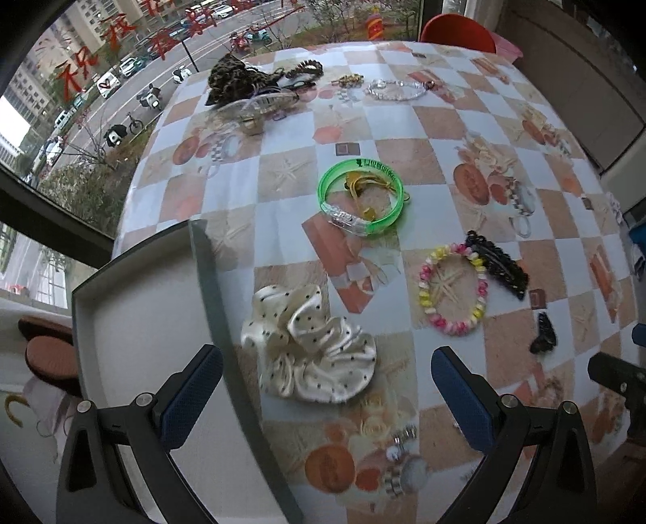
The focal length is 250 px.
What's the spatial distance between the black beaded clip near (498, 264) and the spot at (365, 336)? ~13.9 cm
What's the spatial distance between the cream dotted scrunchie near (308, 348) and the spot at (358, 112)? ~27.1 cm
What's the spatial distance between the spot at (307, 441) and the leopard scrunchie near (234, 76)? ~44.4 cm
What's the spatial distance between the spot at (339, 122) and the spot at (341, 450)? ~33.4 cm
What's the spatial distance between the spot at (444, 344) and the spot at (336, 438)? ~11.7 cm
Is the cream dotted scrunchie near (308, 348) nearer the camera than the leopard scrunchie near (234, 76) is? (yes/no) Yes
